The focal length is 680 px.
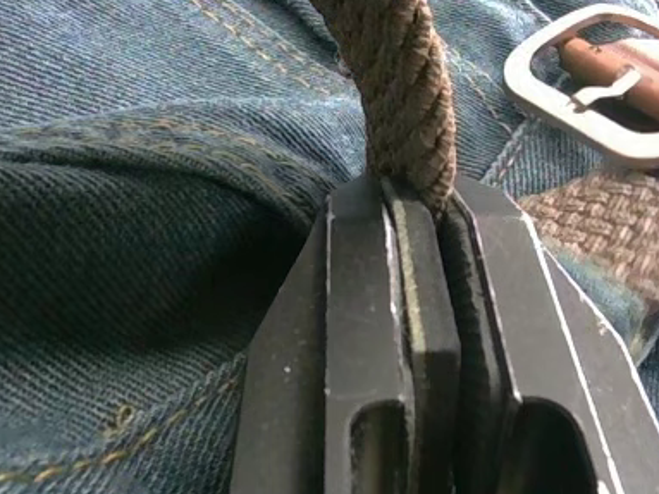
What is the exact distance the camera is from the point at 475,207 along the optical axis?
0.249 ft

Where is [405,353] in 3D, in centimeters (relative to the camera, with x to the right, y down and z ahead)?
(0.7, 0.9, 6.1)

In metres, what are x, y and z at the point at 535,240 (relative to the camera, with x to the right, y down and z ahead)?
(0.022, -0.001, 0.072)

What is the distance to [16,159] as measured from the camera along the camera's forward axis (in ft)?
0.269

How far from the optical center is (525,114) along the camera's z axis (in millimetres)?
146

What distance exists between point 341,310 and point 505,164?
85mm

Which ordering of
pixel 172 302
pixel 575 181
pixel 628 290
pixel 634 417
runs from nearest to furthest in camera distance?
pixel 634 417 < pixel 172 302 < pixel 628 290 < pixel 575 181

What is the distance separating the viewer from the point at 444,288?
2.64 inches

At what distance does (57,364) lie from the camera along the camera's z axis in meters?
0.082

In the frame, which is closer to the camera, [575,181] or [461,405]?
[461,405]

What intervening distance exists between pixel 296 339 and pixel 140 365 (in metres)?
0.031

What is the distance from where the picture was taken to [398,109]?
0.075 meters

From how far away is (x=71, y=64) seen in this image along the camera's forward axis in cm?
11.3

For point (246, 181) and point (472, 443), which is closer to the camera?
point (472, 443)

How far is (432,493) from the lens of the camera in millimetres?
66

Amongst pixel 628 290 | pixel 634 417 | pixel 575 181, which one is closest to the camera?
pixel 634 417

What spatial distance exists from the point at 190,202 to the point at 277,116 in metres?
0.028

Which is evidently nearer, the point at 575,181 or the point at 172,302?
the point at 172,302

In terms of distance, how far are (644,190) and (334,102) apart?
62 millimetres

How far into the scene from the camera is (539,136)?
0.143 m

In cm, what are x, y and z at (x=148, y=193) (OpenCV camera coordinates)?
(-2.3, -0.7, 8.7)
